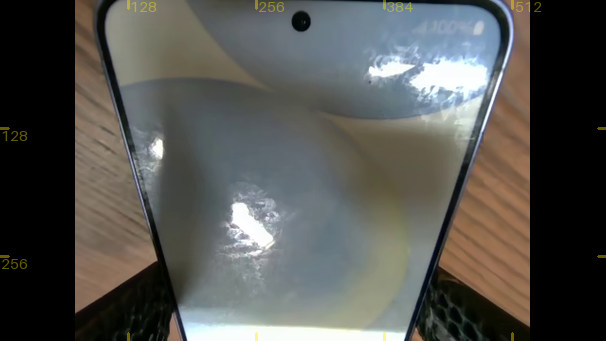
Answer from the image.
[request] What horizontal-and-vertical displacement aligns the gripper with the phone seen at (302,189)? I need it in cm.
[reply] The planar move that aligns the end effector with the phone seen at (302,189) is 0.1 centimetres to the right and 3.8 centimetres up.
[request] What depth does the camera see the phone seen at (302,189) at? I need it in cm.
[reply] Relative to the camera, the phone seen at (302,189) sits at a depth of 6.8 centimetres.
